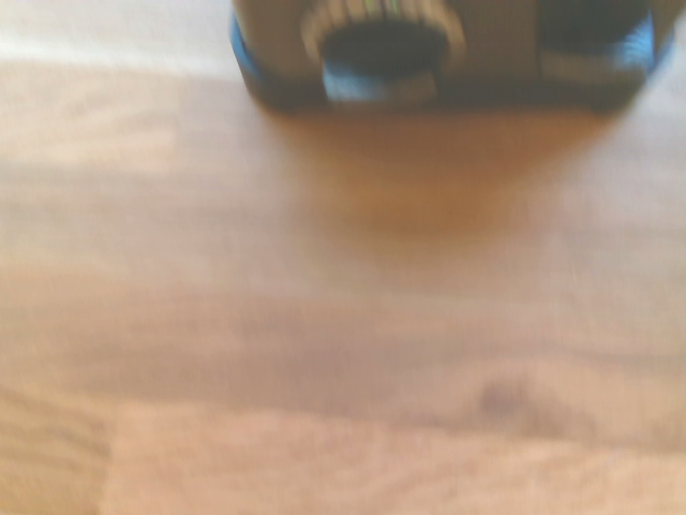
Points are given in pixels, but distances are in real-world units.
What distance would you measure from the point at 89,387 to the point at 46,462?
31mm

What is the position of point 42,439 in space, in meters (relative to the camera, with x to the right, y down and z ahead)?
(-0.116, 0.072, 0.253)

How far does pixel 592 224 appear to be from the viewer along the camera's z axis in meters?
0.264

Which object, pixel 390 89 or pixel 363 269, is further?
pixel 363 269

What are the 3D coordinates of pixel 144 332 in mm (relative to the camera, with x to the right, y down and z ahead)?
(-80, 32, 262)

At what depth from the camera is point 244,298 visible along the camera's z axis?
0.863 feet

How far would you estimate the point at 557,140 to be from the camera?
273 mm

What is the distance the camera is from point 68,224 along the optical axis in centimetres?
27.4

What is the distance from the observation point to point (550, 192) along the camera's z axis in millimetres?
268

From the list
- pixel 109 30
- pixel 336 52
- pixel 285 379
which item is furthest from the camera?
pixel 109 30

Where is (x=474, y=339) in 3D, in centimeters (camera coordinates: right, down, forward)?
(5.1, 3.5, 25.5)

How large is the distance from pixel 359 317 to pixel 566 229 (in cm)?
9.1

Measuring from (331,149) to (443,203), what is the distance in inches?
2.07

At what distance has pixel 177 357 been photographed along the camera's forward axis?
258mm

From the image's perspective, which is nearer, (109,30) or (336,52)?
(336,52)

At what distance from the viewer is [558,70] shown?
24.6 cm

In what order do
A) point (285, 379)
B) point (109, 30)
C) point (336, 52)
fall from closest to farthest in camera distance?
point (336, 52)
point (285, 379)
point (109, 30)

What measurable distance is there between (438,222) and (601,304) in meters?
0.071

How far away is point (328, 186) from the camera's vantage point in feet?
0.895

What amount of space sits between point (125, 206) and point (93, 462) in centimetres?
10.3

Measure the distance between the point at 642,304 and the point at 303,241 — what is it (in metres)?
0.136

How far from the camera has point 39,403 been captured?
0.256m
